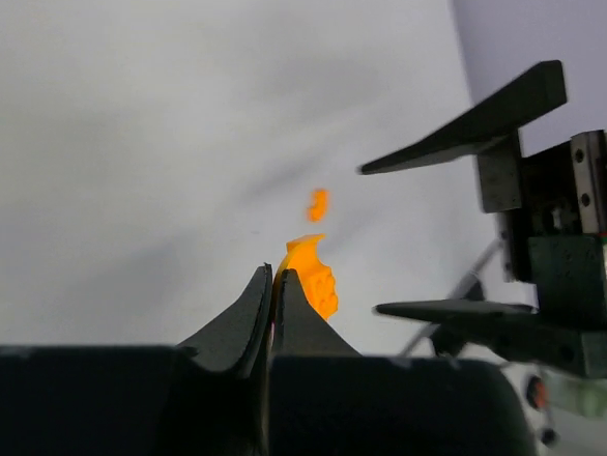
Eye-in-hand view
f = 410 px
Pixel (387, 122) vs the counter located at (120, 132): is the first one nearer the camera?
No
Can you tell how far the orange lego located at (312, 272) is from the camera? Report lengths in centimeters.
16.2
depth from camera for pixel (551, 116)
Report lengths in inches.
29.0
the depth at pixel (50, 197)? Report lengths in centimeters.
29.8
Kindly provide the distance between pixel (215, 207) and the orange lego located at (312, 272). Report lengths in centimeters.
25.3
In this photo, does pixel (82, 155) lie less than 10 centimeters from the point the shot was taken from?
No
